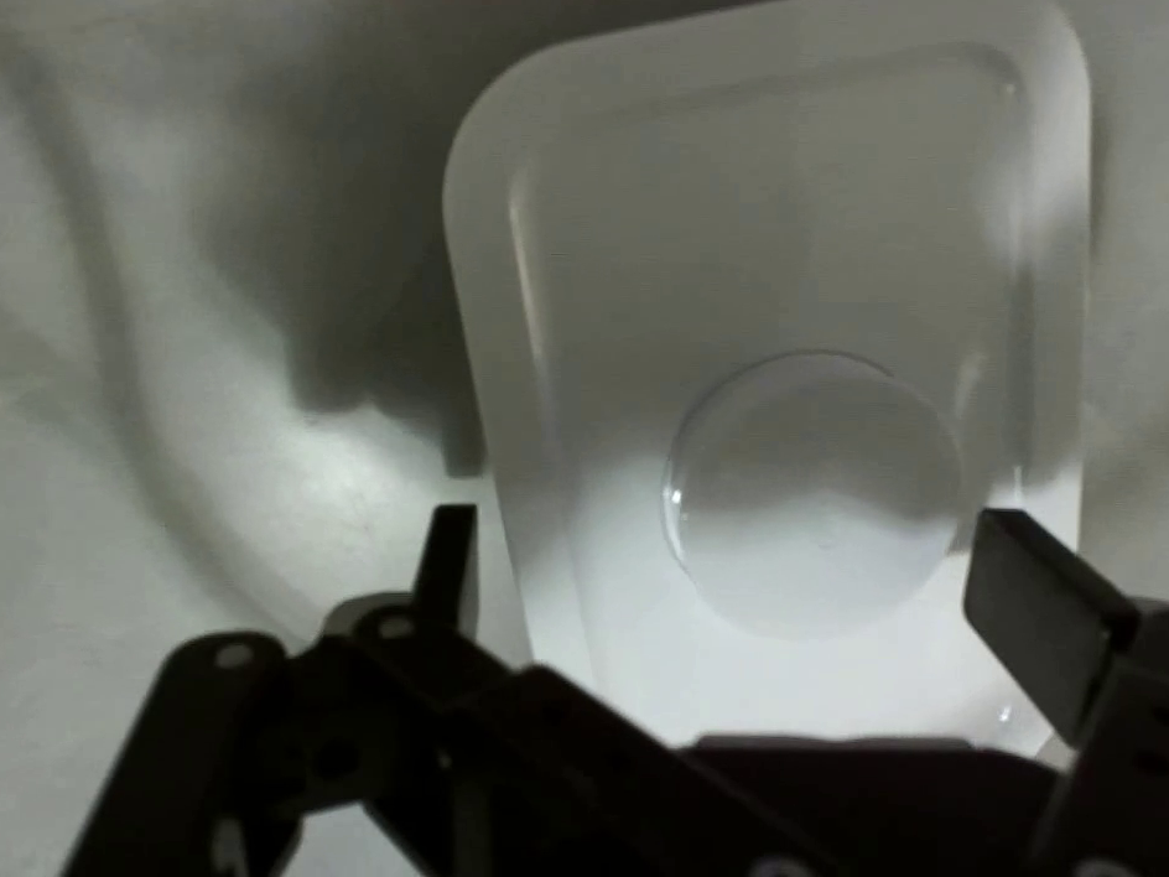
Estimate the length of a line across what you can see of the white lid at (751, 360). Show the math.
True span ≈ 12.7 cm
Opposite edges: (468, 354), (1082, 368)
Span in pixels = √((1082 − 468)² + (368 − 354)²) = 614 px
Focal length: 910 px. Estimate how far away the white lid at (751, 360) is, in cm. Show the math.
Distance from the camera = focal length × true span ÷ span in pixels = 910 × 12.7 ÷ 614 = 18.8 cm
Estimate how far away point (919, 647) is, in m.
0.208
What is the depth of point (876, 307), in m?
0.181
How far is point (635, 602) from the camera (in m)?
0.195
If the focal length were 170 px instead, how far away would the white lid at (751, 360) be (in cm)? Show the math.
Distance from the camera = focal length × true span ÷ span in pixels = 170 × 12.7 ÷ 614 = 3.5 cm
